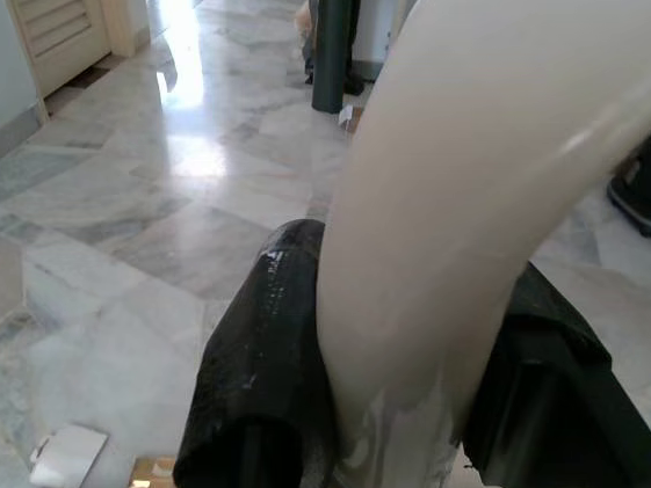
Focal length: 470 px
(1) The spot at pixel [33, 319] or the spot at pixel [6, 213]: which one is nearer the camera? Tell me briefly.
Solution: The spot at pixel [33, 319], I think.
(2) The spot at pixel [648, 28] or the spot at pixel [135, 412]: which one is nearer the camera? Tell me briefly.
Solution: The spot at pixel [648, 28], I think.
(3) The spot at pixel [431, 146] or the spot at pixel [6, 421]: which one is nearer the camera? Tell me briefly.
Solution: The spot at pixel [431, 146], I think.
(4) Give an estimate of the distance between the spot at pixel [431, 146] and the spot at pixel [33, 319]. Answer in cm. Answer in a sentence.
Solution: That's roughly 109.9 cm.
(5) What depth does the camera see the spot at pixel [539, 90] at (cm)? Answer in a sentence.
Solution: It's roughly 7.3 cm from the lens.
